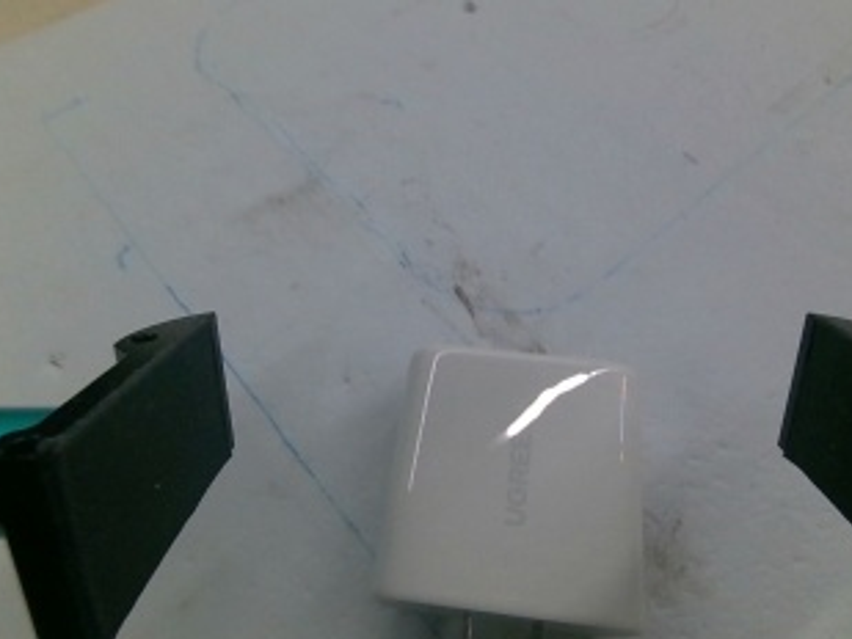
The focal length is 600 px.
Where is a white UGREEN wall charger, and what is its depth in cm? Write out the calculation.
Location: (514, 502)
Edge pixels: (507, 614), (542, 357)
Size in pixels = √((542 - 507)² + (614 - 357)²) = 259 px
Real size ≈ 4.7 cm
Depth = focal length × real size / size in pixels = 600 × 4.7 / 259 = 10.9 cm
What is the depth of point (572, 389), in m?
0.116
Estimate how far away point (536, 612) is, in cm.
9.8
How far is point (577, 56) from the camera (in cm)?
20.7
